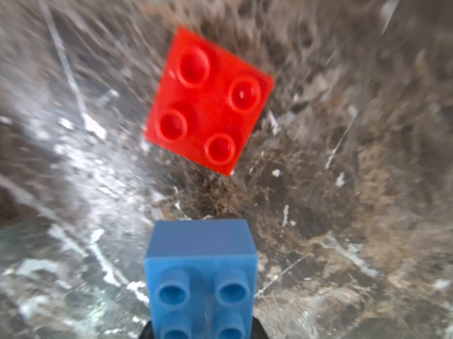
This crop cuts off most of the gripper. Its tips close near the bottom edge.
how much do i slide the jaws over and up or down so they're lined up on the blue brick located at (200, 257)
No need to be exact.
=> Left by 0.00 m; up by 0.04 m
